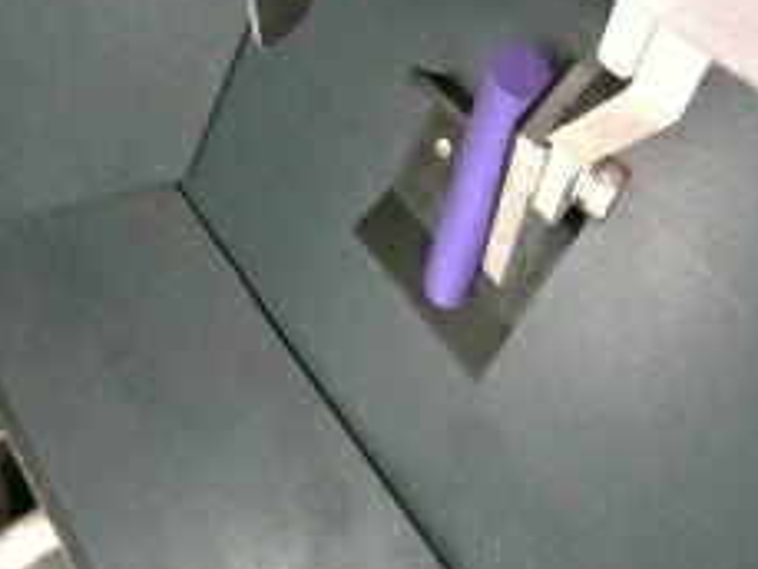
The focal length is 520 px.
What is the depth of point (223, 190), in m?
0.492
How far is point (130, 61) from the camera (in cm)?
45.2
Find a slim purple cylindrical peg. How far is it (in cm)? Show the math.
Position in the image: (474, 180)
Edge pixels: (431, 301), (527, 48)
Apparent span = √((527 − 431)² + (301 − 48)²) = 271 px
True span ≈ 15.0 cm
Distance from the camera = focal length × true span / apparent span = 520 × 15.0 / 271 = 28.8 cm
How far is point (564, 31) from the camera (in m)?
0.336
